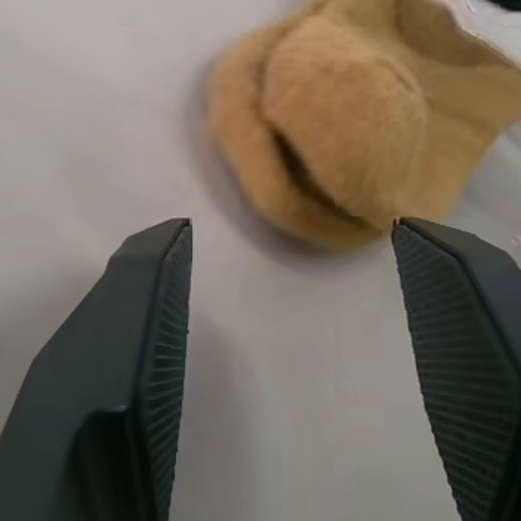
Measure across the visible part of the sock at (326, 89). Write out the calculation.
Physical size ≈ 9.4 cm
Edge pixels: (253, 32), (458, 193)
Apparent size = √((458 − 253)² + (193 − 32)²) = 261 px
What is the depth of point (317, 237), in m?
0.146
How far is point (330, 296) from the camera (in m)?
0.143
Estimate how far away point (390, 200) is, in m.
0.152
